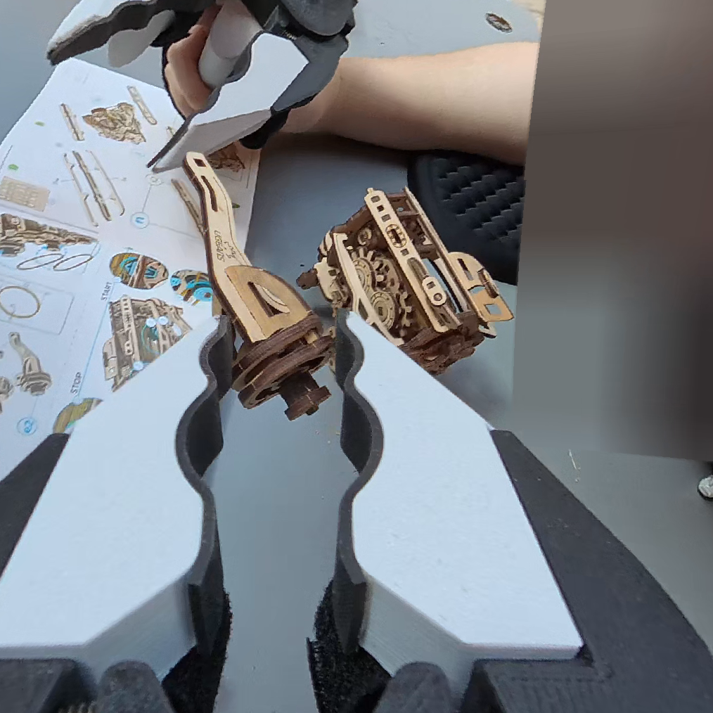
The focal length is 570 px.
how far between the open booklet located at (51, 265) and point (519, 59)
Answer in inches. 13.7 in
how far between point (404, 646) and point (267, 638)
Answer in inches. 7.2 in
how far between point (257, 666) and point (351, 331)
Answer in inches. 6.6 in
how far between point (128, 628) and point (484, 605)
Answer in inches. 1.7 in
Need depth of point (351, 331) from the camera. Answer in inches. 4.8 in
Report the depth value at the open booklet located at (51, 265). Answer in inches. 10.1 in
